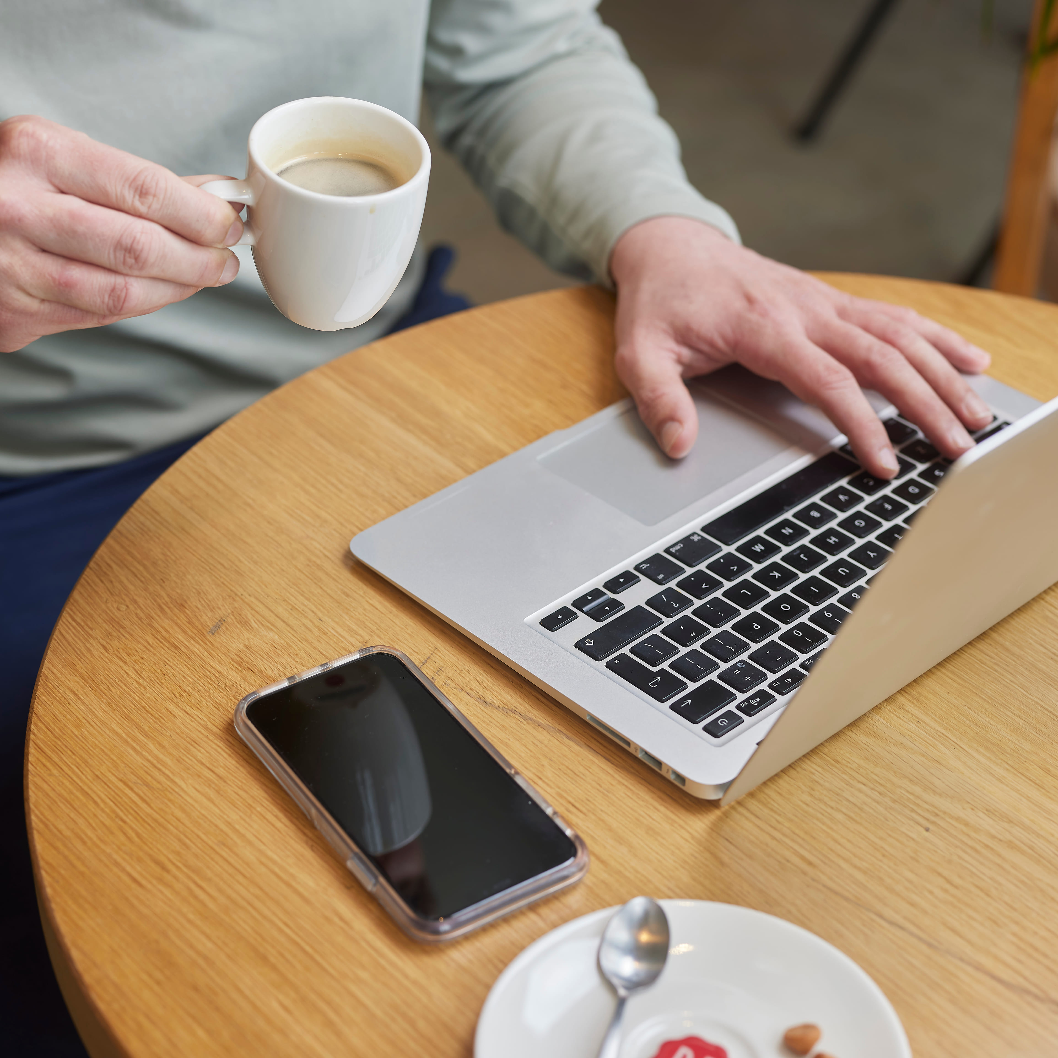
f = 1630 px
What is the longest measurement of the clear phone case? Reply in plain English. The maximum extent of the clear phone case is roughly 0.148 m.
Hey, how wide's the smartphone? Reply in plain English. A grasp on the smartphone requires a jaw opening of about 0.083 m.
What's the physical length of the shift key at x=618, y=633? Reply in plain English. The longest side of the shift key at x=618, y=633 is approximately 0.041 m.
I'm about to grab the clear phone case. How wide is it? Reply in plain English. For the clear phone case, the width is 0.082 m.
